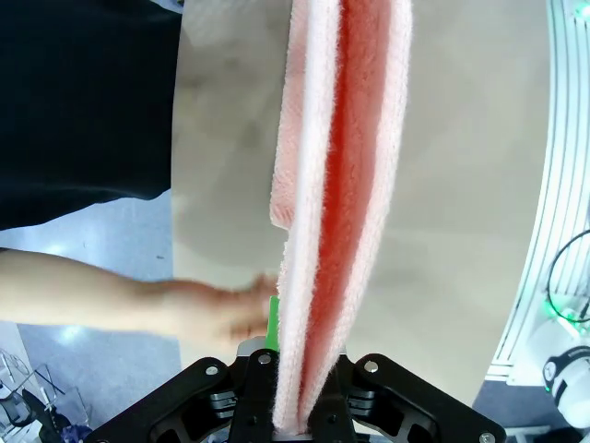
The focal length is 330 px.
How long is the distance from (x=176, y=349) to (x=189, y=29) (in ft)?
5.848

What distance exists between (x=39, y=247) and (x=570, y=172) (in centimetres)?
287.3

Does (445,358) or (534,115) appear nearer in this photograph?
(534,115)

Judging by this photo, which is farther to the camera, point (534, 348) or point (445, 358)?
point (534, 348)

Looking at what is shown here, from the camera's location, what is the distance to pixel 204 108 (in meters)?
0.506

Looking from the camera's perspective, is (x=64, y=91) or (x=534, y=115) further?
(x=534, y=115)

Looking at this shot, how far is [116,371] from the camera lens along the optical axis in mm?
2040

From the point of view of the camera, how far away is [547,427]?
143.3 centimetres

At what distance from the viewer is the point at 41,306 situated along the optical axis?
0.317 metres

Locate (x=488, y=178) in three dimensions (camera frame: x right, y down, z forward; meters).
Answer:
(0.280, -0.070, 0.425)

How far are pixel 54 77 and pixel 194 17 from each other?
11.19 inches

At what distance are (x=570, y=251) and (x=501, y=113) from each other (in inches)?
14.81

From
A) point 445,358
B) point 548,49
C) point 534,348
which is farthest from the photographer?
point 534,348

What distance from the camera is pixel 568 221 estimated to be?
520mm

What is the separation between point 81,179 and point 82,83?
12.8 centimetres

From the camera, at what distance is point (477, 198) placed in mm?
436

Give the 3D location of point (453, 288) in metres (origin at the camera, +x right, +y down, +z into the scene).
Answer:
(0.247, 0.095, 0.476)

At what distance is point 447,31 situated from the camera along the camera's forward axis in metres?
0.387

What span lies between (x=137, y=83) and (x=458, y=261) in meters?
0.548

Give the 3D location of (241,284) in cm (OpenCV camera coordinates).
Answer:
(-8.9, 9.9, 56.4)

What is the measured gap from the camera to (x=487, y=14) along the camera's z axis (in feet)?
1.189

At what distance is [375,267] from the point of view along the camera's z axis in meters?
0.498

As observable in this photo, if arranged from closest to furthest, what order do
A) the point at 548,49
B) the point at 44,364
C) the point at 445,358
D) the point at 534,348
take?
the point at 548,49 < the point at 445,358 < the point at 534,348 < the point at 44,364
